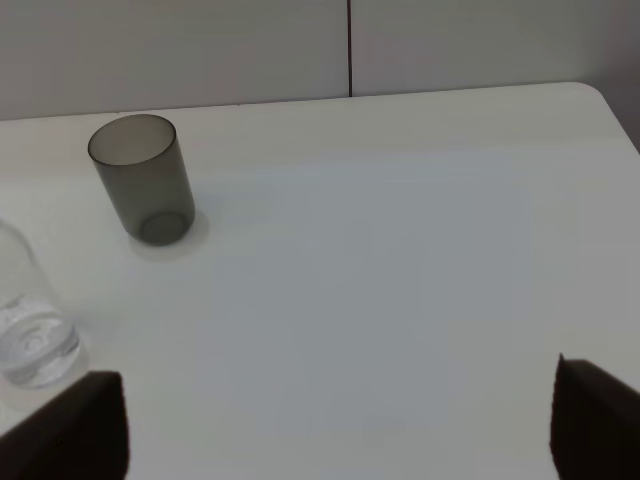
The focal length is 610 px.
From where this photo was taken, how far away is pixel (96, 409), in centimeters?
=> 9.8
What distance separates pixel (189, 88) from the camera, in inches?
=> 25.3
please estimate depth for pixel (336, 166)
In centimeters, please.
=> 57.7
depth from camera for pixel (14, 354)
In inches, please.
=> 16.5
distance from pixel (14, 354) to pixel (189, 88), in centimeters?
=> 33.3
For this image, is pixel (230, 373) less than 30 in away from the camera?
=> Yes.
